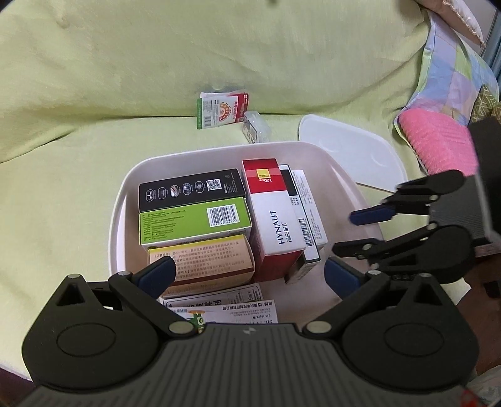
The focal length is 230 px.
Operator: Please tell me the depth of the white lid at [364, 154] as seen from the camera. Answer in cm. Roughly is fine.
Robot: 52 cm
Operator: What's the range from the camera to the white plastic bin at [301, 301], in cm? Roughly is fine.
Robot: 30 cm
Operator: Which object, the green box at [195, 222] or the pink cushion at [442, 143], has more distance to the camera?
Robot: the pink cushion
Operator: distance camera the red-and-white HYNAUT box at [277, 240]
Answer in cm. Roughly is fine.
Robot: 23 cm
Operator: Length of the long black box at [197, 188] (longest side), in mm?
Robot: 125 mm
